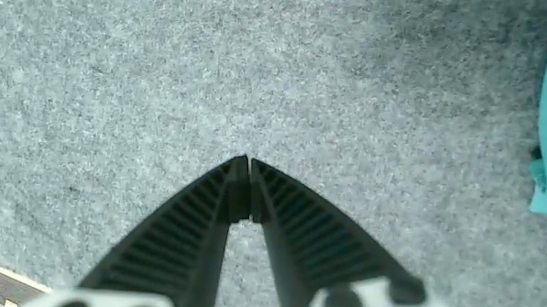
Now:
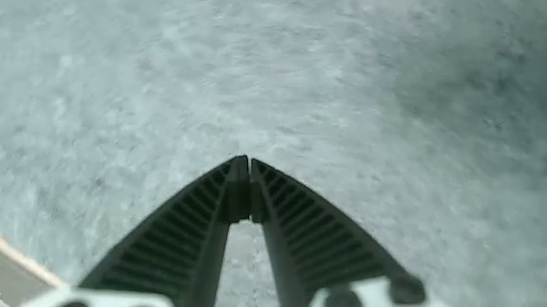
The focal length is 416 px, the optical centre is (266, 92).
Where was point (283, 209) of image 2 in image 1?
on the gripper
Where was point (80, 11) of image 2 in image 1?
[26, 22]
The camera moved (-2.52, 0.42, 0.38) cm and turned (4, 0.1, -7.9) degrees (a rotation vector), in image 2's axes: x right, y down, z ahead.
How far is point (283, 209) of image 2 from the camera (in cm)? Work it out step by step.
Match in image 1: it moves with the camera, so can't triangulate
Depth: about 10.7 cm
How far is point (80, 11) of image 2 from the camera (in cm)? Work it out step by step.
Match in image 1: (26, 22)
Lens distortion: small
With the camera's turn undone = (26, 22) rotated by (-4, -0.1, 7.9) degrees = (38, 20)
Parallax in x = 38 - 80 = -42 px
Pixels from centre = 38 - 266 = -228 px
Depth = (focal length * move right - pixels from centre * move ahead) / parallax = (416 * (-2.52) - (-228) * 0.38) / (-42) = (-1048.32 - (-86.64)) / (-42) = -961.68 / (-42) = 22.9 cm
